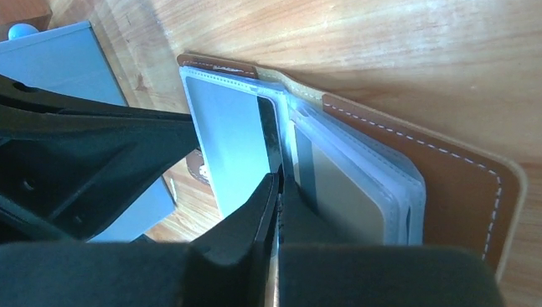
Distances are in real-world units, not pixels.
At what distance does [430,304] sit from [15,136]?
158mm

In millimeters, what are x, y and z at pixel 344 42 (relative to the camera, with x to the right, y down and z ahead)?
(22, -33, 105)

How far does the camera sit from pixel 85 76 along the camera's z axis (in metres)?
0.261

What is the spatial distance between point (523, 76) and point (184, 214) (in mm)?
283

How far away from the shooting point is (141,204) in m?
0.294

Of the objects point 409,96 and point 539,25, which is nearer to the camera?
point 539,25

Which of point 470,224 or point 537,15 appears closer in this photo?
point 537,15

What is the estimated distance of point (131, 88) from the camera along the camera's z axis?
26.3 centimetres

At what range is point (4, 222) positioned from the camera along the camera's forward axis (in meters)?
0.157

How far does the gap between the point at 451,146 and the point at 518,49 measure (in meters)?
0.029

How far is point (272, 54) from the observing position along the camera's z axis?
13.2 centimetres

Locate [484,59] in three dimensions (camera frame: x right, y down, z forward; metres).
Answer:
(0.049, -0.021, 0.078)

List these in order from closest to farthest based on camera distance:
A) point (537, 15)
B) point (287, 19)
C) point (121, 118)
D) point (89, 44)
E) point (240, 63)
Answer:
1. point (537, 15)
2. point (287, 19)
3. point (240, 63)
4. point (121, 118)
5. point (89, 44)

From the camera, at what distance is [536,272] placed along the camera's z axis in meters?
0.094

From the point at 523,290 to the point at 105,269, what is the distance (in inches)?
4.44

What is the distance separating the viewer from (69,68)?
10.02 inches

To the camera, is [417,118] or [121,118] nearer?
[417,118]

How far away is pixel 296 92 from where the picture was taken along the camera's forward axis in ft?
0.412

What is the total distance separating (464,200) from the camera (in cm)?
9.1

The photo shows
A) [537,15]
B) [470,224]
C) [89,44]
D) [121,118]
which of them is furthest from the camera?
[89,44]

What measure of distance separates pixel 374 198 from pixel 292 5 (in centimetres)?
6.6

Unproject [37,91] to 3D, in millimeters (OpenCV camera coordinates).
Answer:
(-105, -28, 167)

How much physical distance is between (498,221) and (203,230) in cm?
24.1
